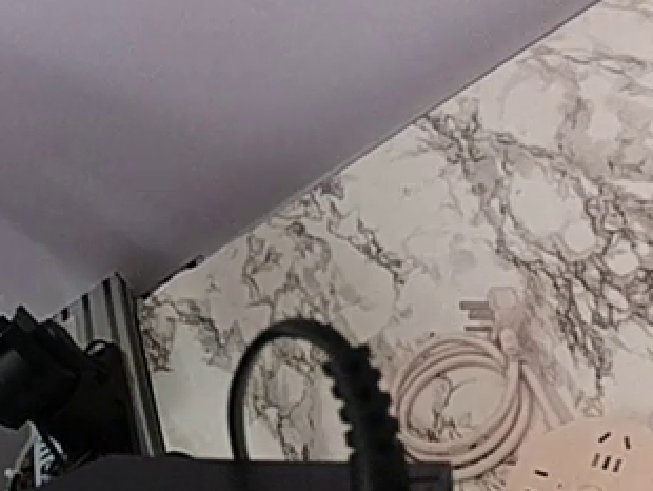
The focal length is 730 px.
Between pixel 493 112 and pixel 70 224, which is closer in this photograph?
pixel 493 112

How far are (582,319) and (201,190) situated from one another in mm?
432

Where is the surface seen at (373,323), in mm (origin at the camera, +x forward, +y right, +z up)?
(552, 36, -59)

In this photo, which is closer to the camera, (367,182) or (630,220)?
(630,220)

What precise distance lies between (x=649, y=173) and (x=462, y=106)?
22.3 cm

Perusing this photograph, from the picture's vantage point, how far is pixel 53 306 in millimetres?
763

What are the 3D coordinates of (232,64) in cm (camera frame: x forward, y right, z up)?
(70.1, -9.0, 18.0)

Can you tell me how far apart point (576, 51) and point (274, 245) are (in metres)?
0.352

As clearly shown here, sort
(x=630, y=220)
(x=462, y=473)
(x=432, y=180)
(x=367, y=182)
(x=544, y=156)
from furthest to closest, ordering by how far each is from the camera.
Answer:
(x=367, y=182) > (x=432, y=180) > (x=544, y=156) > (x=630, y=220) > (x=462, y=473)

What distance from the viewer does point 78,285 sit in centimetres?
75.8

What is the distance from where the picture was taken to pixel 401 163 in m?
0.678

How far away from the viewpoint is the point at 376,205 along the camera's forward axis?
0.653 m

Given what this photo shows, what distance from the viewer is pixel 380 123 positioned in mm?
792

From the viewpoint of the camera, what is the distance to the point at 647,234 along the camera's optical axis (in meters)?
0.485

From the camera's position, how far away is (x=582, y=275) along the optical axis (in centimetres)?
48.9

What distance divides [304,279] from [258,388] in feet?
0.364

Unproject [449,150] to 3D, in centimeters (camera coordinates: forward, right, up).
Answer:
(65.6, 11.3, 8.6)

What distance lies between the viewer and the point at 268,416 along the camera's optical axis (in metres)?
0.533

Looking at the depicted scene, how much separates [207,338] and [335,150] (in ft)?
0.881

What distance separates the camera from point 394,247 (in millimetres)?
600

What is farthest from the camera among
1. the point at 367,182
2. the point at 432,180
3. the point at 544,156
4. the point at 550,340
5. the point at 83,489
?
the point at 367,182

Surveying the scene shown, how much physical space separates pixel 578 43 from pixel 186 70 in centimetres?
38.9
